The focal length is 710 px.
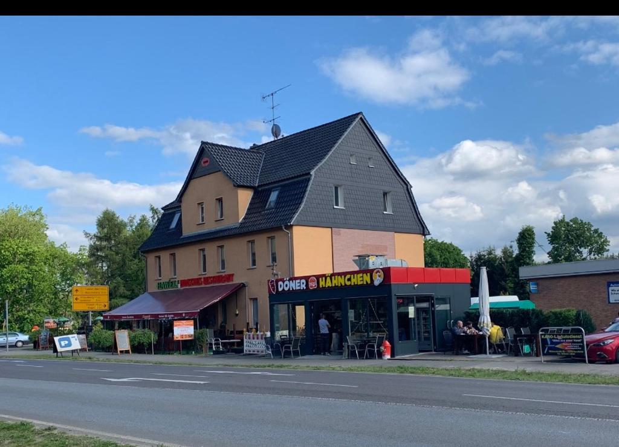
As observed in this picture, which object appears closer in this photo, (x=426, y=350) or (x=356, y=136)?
(x=426, y=350)

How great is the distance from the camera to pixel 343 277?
30.2 meters

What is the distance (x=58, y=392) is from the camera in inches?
701

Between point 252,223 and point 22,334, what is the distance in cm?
3365

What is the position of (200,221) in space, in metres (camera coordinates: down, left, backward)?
(-0.13, 6.73, -43.88)

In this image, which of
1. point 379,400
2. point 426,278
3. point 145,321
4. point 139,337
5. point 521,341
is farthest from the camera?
point 145,321

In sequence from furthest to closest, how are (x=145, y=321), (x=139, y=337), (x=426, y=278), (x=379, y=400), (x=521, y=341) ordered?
1. (x=145, y=321)
2. (x=139, y=337)
3. (x=426, y=278)
4. (x=521, y=341)
5. (x=379, y=400)

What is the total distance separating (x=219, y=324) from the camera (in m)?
41.0

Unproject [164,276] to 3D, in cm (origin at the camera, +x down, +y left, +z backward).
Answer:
(355, 964, -4694)

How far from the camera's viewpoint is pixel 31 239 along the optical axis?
7719 centimetres

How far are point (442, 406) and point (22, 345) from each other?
186 ft

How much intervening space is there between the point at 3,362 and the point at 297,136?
20464mm

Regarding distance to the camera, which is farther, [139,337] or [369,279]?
[139,337]

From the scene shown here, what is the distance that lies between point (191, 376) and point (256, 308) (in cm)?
1713

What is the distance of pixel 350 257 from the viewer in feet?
129

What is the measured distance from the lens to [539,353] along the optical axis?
25.3 metres

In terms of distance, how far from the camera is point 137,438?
34.1 ft

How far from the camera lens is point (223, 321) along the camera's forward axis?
40844mm

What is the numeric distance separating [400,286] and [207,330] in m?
12.5

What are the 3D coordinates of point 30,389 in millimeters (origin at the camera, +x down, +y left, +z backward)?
(4456, 7491, -19000)

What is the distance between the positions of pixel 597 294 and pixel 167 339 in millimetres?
23435

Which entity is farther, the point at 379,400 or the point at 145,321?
the point at 145,321

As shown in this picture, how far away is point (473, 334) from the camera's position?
2741cm
